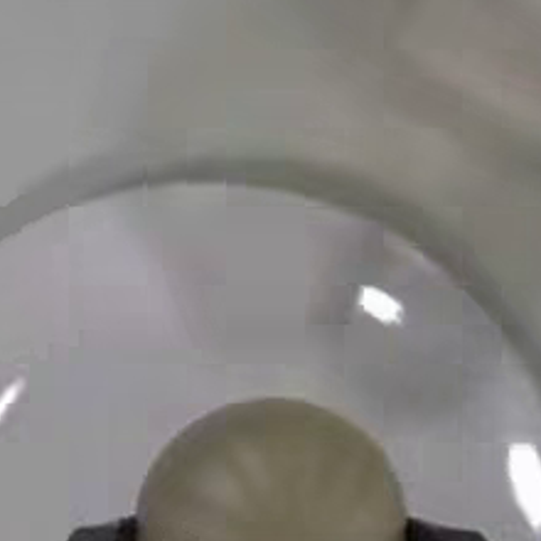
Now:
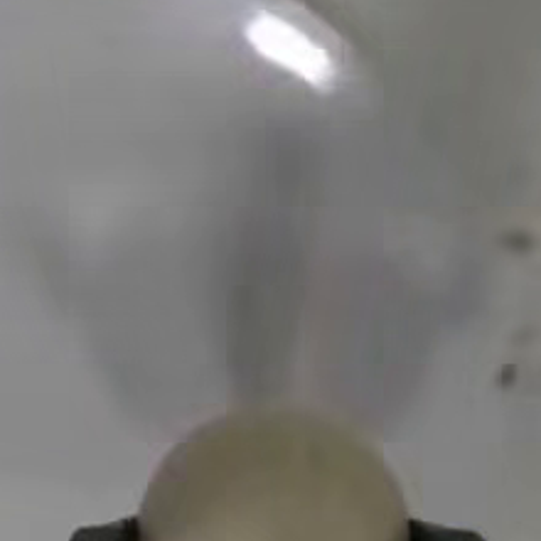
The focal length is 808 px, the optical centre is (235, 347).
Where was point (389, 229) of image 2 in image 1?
[515, 528]
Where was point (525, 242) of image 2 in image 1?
out of view
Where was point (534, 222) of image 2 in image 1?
out of view
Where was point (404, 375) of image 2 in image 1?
out of view
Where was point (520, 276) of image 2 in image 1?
out of view
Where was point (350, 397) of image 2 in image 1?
out of view
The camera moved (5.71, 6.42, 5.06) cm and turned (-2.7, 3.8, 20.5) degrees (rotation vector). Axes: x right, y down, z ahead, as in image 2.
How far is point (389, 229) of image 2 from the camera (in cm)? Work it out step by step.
Same point in image 1: (515, 528)
Lens distortion: small
Corrected for the turn = (515, 528) rotated by (2.7, -3.8, -20.5) degrees = (493, 389)
Parallax in y = 389 − 229 = 160 px
Pixels from centre = 389 − 347 = 42 px
Depth = (focal length × move down − pixels from centre × move ahead) / parallax = (808 × 6.42 − 42 × 5.06) / 160 = (5187.36 − 212.52) / 160 = 4974.84 / 160 = 31.1 cm
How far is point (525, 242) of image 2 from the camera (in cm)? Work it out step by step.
Same point in image 1: out of view, so can't triangulate
Depth by eye ≈ 33.6 cm
